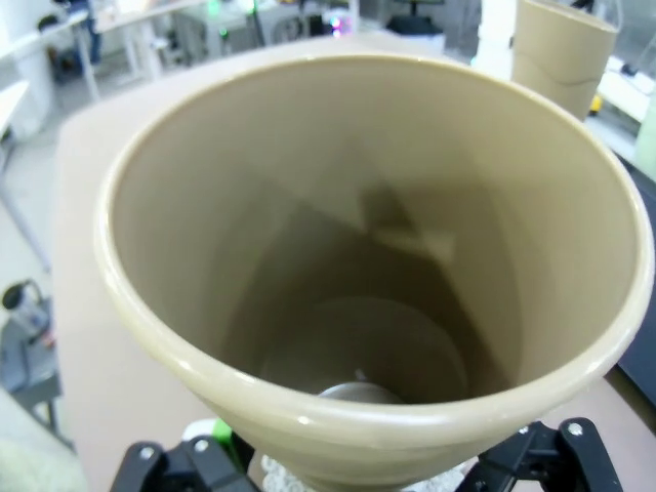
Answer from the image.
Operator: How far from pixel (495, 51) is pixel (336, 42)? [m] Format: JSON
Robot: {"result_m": 0.303}
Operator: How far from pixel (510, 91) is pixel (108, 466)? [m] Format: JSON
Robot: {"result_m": 0.238}
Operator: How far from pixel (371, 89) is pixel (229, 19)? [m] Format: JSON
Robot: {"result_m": 1.897}
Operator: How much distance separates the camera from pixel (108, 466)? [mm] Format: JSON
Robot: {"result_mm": 149}
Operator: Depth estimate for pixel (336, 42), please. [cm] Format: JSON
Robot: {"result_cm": 59.1}
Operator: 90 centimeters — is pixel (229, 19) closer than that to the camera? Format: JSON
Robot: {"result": false}
